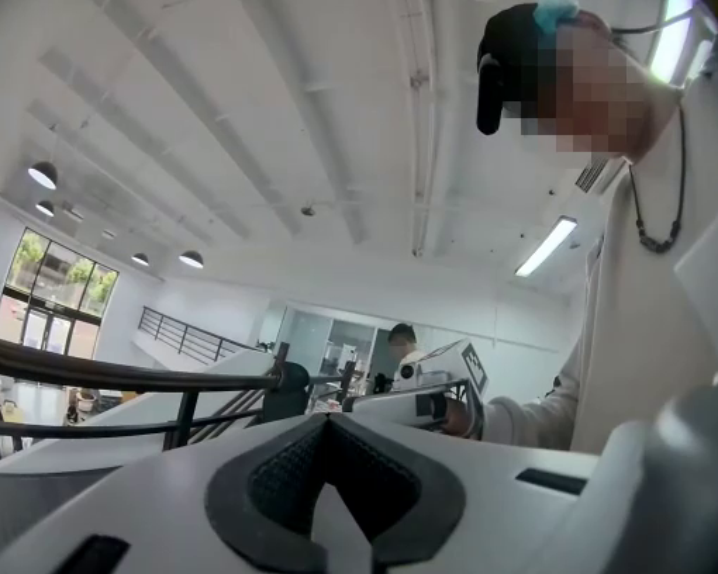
- Pick the nearer of the spot at pixel (396, 315) and the spot at pixel (173, 339).
- The spot at pixel (396, 315) is closer.
- distance from camera to the spot at pixel (508, 225)?
- Depth: 277 centimeters.
- The spot at pixel (335, 154) and the spot at pixel (237, 173): which is further from the camera?
- It would be the spot at pixel (237, 173).
- Does the spot at pixel (223, 246) or the spot at pixel (148, 186) sit farther from the camera?
- The spot at pixel (223, 246) is farther.
- What's the spatial distance between the spot at pixel (173, 339) and the spot at pixel (508, 225)?
- Close to 755 centimeters.
